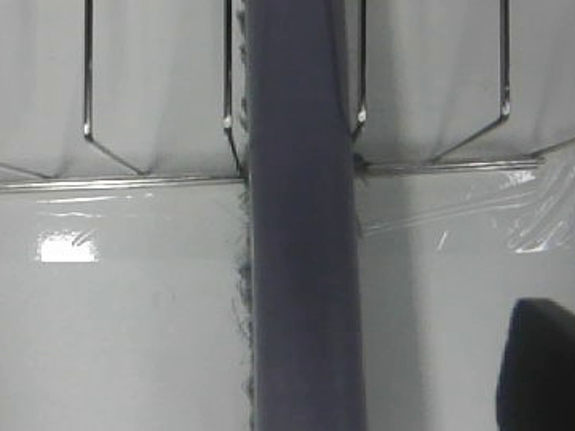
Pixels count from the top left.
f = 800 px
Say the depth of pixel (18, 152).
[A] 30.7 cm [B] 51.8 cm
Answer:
A
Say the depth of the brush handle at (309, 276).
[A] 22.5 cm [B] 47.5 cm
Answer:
A
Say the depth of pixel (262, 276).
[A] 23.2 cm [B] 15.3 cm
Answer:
A
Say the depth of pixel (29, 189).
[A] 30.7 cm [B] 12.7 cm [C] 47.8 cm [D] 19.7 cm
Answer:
A
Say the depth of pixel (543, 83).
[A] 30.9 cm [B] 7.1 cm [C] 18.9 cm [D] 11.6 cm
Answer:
A
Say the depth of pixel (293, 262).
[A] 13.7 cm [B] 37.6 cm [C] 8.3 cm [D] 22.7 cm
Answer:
D
